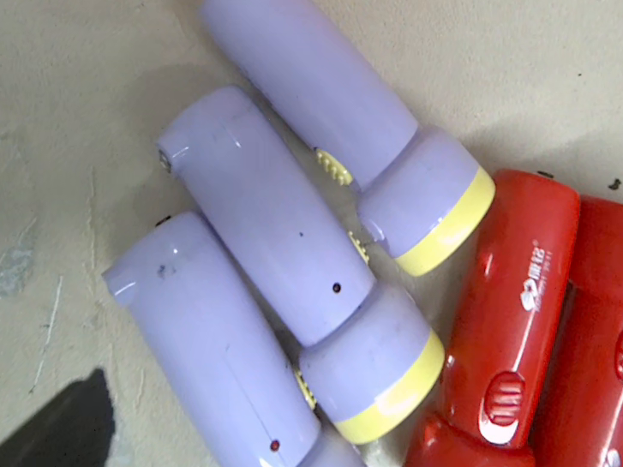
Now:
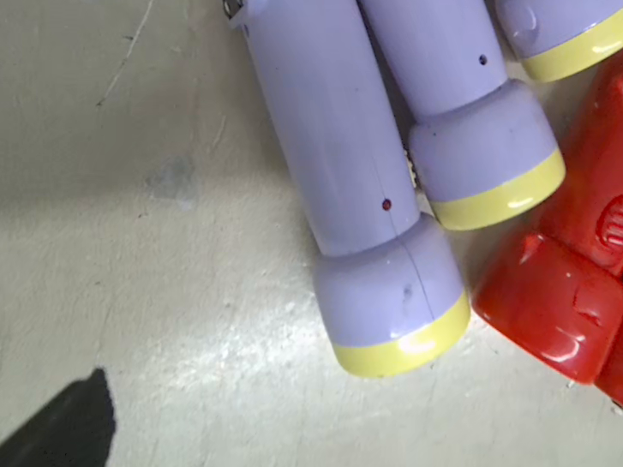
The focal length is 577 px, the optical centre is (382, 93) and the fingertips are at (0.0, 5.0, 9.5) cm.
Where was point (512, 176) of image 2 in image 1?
[389, 385]
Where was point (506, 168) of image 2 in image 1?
[376, 386]
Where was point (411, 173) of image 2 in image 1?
[307, 397]
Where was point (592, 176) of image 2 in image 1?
[472, 358]
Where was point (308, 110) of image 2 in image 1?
[191, 377]
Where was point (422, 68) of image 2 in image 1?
[291, 305]
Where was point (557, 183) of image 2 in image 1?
[436, 375]
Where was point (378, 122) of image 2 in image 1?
[257, 368]
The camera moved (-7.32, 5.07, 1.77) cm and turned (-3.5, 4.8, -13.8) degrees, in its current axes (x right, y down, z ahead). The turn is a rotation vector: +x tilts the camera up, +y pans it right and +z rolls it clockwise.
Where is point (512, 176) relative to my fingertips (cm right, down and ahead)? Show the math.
Same point in image 1: (389, 385)
Lens distortion: small
Without the rotation = (389, 385) rotated by (3.5, -4.8, 13.8) degrees = (277, 332)
Parallax in x = 277 − 512 = -235 px
Pixels from centre = 277 − 382 = -105 px
Depth = (focal length × move right − pixels from centre × move ahead) / parallax = (577 × (-7.32) − (-105) × 1.77) / (-235) = (-4223.64 − (-185.85)) / (-235) = -4037.79 / (-235) = 17.2 cm
Right of the camera ≈ 3.8 cm
Down from the camera ≈ 2.3 cm
Offset = (right, down, depth) − fingertips = (3.8, 2.3, 17.2) − (0.0, 5.0, 9.5) = (3.8, -2.7, 7.7) cm
Between the fingers? no
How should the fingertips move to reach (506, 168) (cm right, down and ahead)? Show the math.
Same point in image 1: (376, 386)
Lens distortion: small
Without the rotation = (376, 386) rotated by (3.5, -4.8, 13.8) degrees = (264, 330)
Parallax in x = 264 − 506 = -242 px
Pixels from centre = 264 − 382 = -118 px
Depth = (focal length × move right − pixels from centre × move ahead) / parallax = (577 × (-7.32) − (-118) × 1.77) / (-242) = (-4223.64 − (-208.86)) / (-242) = -4014.78 / (-242) = 16.6 cm
Right of the camera ≈ 3.6 cm
Down from the camera ≈ 2.0 cm
Offset = (right, down, depth) − fingertips = (3.6, 2.0, 16.6) − (0.0, 5.0, 9.5) = (3.6, -3.0, 7.1) cm
Between the fingers? no
